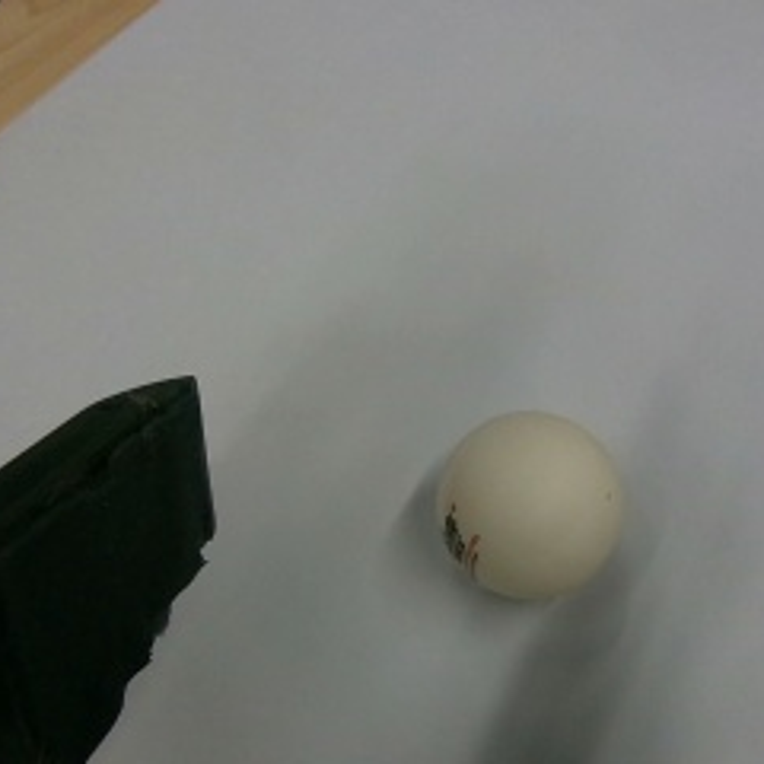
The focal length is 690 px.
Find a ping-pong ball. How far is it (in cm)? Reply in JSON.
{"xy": [530, 485], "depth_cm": 13.4}
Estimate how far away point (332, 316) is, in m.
0.20
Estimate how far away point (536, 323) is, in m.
0.20
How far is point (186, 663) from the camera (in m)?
0.15
